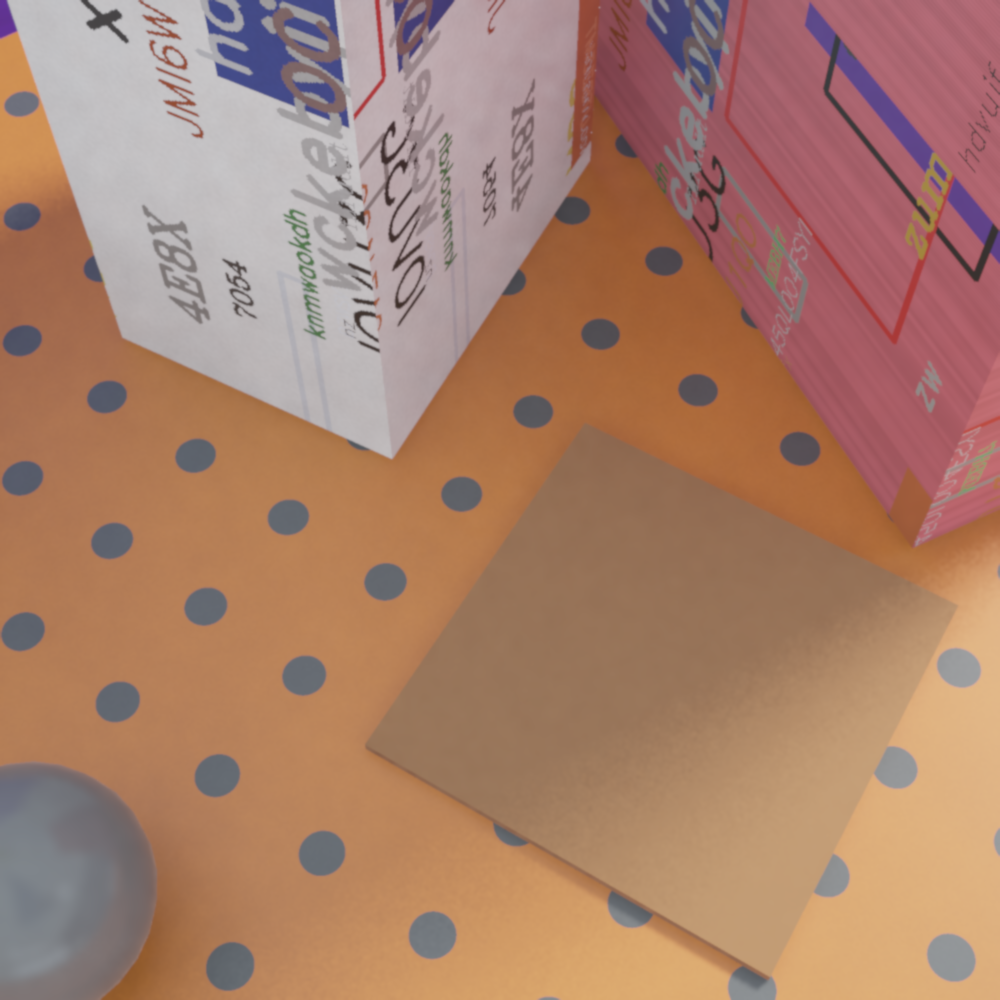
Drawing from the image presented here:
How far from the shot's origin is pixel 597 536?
323 mm

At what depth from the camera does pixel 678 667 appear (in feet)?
1.012

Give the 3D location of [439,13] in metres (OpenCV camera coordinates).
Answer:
(-0.010, -0.080, 0.263)

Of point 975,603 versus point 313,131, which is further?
point 975,603

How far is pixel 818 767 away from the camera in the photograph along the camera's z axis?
0.978 feet

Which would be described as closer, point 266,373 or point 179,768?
point 179,768

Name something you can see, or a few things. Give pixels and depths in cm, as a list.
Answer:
- tile [669, 693]: 30.6 cm

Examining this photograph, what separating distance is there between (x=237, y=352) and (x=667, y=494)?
93mm

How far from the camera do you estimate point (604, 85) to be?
38.0 cm

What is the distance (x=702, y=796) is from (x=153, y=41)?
0.162 m

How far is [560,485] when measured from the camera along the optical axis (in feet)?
1.081

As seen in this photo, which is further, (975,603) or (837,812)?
(975,603)

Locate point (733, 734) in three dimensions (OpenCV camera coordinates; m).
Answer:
(0.044, 0.044, 0.301)

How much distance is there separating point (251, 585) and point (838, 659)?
0.116m

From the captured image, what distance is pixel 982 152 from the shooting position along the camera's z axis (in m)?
0.249

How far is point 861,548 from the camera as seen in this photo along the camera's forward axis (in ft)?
1.064

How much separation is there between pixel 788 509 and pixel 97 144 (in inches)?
6.00

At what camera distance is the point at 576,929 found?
285 millimetres
